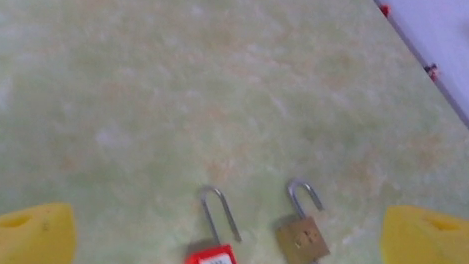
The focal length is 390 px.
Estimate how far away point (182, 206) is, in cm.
36.5
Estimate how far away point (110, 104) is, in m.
0.399
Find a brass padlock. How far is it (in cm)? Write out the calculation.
Pixel: (299, 237)
Edge pixels: (276, 236), (318, 230)
Size in pixels = √((318 − 276)² + (236 − 230)²) = 42 px
Physical size ≈ 4.3 cm
Depth = focal length × physical size / size in pixels = 390 × 4.3 / 42 = 39.9 cm
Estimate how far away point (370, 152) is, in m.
0.532
